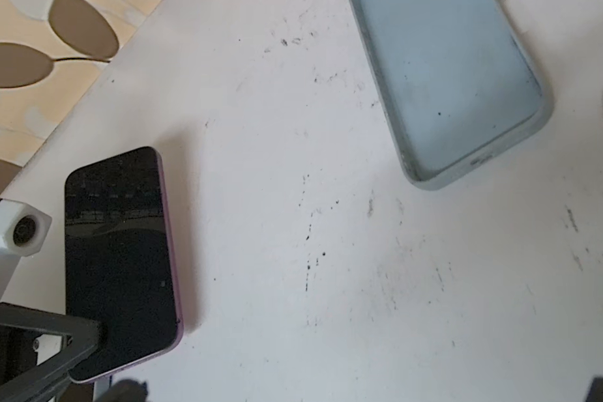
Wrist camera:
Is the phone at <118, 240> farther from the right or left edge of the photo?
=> Right.
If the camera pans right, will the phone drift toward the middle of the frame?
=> No.
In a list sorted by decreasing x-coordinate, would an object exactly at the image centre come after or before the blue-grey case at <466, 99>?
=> After.
